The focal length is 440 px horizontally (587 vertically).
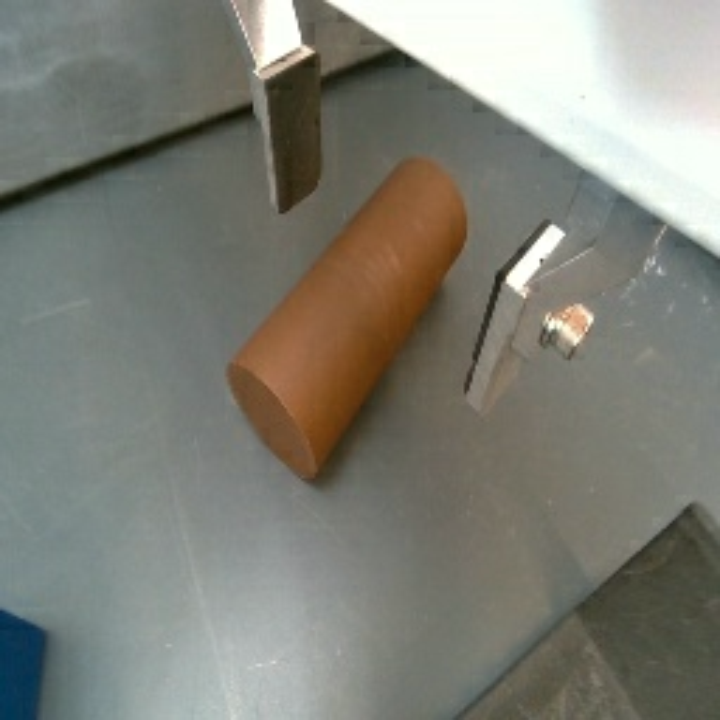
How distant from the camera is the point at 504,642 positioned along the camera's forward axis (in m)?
0.134

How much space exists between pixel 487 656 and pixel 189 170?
8.86 inches

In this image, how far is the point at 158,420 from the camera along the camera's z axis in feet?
0.561

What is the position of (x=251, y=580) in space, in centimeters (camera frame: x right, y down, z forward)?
(-3.3, 5.3, 14.4)

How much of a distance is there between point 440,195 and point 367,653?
12.5 cm

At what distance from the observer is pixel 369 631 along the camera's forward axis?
136 millimetres

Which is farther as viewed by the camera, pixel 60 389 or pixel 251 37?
pixel 60 389

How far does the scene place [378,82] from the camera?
280mm

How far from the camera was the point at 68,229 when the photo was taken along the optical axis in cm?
22.1

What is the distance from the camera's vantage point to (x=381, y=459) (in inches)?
6.41

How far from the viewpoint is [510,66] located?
0.073m

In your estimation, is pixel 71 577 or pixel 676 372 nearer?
pixel 71 577

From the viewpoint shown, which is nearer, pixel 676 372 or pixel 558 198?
pixel 676 372

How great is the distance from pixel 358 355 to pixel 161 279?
112 mm

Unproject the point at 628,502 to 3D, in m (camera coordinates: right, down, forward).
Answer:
(0.098, 0.037, 0.154)

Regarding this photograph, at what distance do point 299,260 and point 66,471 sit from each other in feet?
0.379

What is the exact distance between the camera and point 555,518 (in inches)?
5.98

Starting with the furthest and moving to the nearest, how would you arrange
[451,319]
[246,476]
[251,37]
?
1. [451,319]
2. [246,476]
3. [251,37]

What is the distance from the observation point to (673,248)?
0.693 feet

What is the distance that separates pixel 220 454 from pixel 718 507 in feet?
0.585

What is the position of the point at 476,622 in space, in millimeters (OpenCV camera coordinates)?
(39, 61, 137)

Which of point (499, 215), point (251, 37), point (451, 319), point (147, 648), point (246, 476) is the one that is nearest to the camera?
point (251, 37)

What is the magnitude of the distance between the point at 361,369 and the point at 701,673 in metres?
0.109
